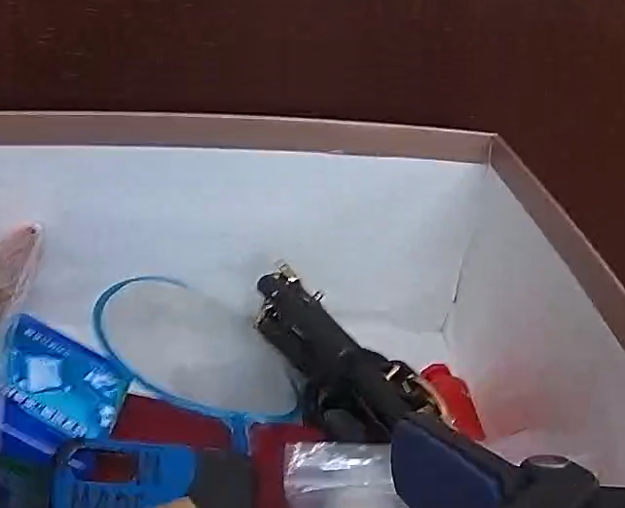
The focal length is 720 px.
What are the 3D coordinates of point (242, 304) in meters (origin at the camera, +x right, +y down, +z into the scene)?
(-0.031, 0.022, 0.321)

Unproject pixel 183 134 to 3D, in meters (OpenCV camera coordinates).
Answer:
(-0.055, -0.052, 0.309)

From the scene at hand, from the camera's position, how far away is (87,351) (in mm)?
265

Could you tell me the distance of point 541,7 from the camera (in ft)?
1.062

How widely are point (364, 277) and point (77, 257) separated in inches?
5.50

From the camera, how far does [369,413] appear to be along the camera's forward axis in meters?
0.261

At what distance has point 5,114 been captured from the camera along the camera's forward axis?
28.7 centimetres

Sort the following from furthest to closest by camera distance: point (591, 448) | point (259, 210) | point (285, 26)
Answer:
point (259, 210), point (285, 26), point (591, 448)

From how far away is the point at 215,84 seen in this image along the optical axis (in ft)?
1.023

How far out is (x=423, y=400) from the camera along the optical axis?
10.60 inches

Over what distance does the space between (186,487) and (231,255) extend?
0.139 m

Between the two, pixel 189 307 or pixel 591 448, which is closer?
pixel 591 448

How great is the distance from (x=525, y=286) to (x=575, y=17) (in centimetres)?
13.5

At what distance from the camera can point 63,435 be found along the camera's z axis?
231mm

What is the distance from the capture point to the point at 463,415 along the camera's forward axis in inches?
12.44

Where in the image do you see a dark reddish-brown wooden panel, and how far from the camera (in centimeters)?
[140,0], 28.7 centimeters

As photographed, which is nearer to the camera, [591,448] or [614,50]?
[591,448]

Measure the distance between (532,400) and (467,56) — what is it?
156 millimetres
